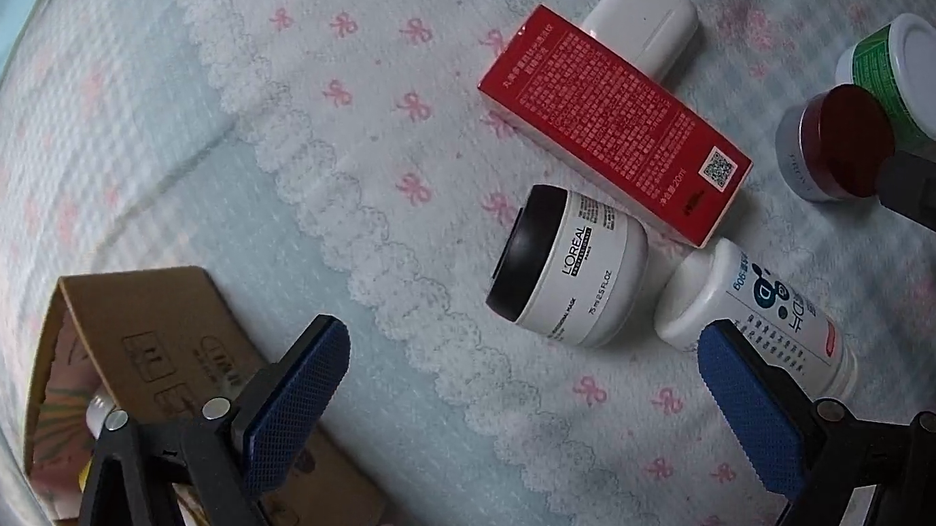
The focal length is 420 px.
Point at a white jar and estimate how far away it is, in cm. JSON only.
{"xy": [572, 263], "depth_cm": 13.3}
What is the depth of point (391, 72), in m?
0.183
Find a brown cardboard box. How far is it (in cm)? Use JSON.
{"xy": [323, 512], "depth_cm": 13.0}
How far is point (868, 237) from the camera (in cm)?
17.4
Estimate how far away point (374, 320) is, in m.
0.182
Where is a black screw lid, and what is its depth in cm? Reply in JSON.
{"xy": [516, 275], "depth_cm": 13.6}
